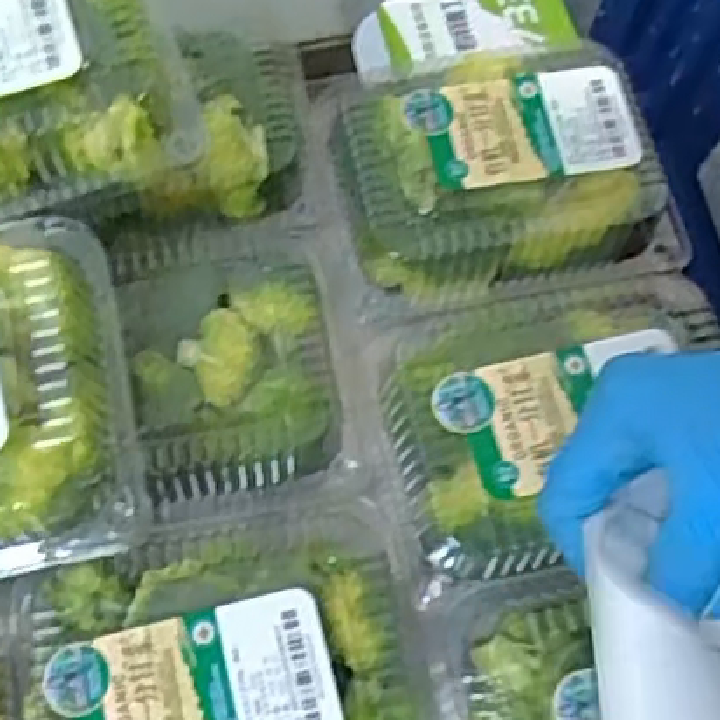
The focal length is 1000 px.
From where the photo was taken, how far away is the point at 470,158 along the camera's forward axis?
500mm

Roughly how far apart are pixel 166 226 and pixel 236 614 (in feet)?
0.721

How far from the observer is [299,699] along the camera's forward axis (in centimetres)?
40.0

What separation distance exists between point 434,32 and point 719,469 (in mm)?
339

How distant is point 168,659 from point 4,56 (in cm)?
25.5

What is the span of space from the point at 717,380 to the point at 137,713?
0.253 metres

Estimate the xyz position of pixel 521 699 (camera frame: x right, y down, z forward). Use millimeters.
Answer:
(64, 136, 413)

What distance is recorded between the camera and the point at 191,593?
42.1 centimetres

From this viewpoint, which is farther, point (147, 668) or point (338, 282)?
point (338, 282)

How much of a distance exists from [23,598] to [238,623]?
0.101 meters

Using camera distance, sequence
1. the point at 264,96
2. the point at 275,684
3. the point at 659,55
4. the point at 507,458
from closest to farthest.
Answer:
the point at 275,684
the point at 507,458
the point at 264,96
the point at 659,55

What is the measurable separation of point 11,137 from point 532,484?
0.266m

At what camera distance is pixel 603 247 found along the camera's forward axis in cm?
51.5

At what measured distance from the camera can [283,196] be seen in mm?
540

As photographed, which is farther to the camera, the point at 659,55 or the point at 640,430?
the point at 659,55

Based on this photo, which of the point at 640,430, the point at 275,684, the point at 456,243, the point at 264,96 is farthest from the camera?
the point at 264,96

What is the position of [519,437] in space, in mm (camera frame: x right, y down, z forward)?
(70, 34, 447)

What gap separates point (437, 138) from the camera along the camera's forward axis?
1.659 feet

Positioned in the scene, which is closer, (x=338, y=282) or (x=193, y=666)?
(x=193, y=666)

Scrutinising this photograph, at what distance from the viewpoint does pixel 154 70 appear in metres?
0.424

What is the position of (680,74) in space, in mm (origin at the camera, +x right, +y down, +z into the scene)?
(207, -186, 662)

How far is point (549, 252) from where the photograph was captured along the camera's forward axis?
0.514 metres

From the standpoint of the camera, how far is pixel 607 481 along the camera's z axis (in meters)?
0.342
